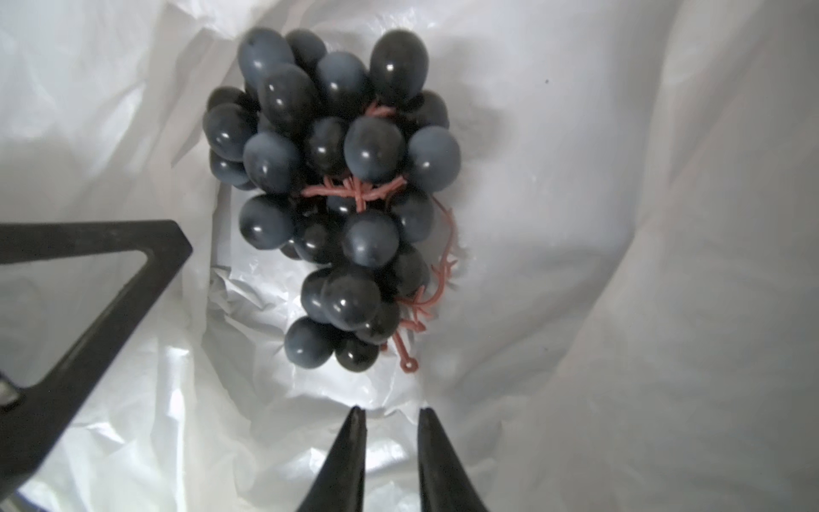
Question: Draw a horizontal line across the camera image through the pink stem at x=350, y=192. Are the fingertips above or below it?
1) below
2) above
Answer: 1

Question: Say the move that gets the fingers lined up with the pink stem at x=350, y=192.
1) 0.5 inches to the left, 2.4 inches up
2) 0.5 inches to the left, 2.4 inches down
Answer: 1

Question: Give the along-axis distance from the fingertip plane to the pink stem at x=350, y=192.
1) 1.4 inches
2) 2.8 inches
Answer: 1

